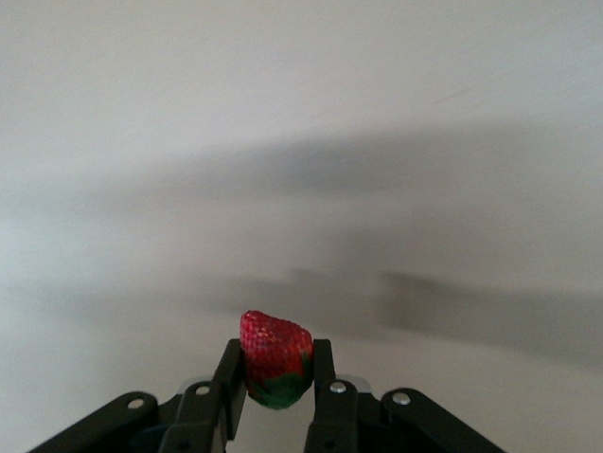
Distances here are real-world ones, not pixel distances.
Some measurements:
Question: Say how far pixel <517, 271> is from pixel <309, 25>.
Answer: ~161 millimeters

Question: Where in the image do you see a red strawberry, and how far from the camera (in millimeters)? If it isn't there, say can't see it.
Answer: <274, 347>, 137 millimeters

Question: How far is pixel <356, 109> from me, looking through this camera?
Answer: ~189 millimeters

